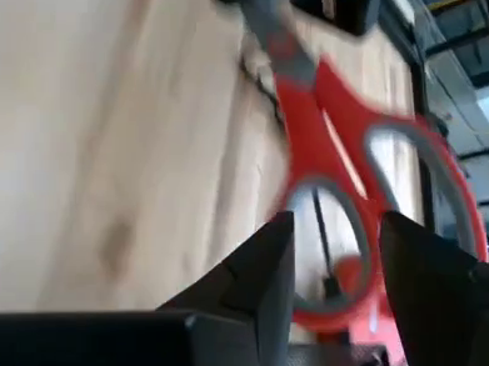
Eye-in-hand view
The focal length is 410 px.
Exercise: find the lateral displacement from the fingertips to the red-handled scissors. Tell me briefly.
Close to 0.2 inches left.
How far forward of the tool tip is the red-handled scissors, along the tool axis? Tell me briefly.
Around 3.5 inches to go.
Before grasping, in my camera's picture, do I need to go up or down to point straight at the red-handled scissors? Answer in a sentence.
Move the hand up.
